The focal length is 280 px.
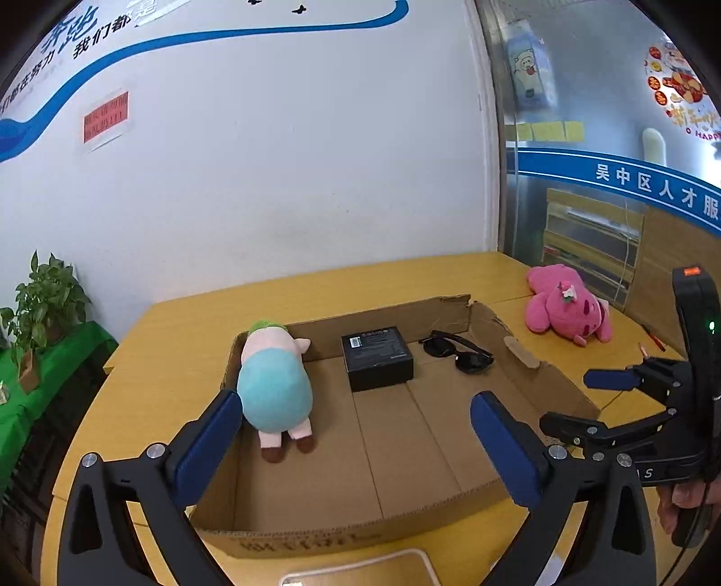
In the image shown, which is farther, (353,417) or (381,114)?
(381,114)

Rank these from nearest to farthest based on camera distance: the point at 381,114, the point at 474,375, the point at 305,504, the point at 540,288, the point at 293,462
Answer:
the point at 305,504
the point at 293,462
the point at 474,375
the point at 540,288
the point at 381,114

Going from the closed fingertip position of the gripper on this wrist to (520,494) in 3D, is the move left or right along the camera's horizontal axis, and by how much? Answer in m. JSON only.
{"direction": "right", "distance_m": 0.051}

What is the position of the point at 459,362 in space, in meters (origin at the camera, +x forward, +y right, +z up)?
(0.431, 0.171, -0.087)

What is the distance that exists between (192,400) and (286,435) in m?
0.198

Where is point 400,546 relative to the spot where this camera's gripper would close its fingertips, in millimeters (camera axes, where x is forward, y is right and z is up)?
(68, 44, -201)

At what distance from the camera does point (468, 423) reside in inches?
12.94

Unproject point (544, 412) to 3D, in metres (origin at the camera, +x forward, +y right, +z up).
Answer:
(0.309, 0.267, -0.146)

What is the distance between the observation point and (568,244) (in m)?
0.727

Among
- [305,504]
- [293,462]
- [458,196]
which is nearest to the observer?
[305,504]

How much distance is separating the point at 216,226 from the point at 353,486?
813mm

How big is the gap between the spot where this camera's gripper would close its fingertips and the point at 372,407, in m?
0.268

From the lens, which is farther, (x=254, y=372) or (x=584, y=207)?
(x=584, y=207)

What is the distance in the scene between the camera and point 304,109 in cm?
66.9

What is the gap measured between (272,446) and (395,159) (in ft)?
2.820

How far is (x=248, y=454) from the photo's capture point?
30.6cm

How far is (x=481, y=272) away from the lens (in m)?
0.817

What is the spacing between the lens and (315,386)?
1.385 ft

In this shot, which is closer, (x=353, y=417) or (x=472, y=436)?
(x=472, y=436)

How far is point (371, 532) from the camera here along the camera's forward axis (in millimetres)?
175

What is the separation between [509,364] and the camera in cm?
39.2

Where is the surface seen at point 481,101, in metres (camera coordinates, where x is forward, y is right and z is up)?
(0.743, 0.470, 0.788)

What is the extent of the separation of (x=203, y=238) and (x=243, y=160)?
278 millimetres

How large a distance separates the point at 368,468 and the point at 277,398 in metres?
0.135

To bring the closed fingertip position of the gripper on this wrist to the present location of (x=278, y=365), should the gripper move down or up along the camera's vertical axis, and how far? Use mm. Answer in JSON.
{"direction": "down", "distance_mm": 31}

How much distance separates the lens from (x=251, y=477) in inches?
10.87

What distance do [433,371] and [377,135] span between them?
0.732 metres
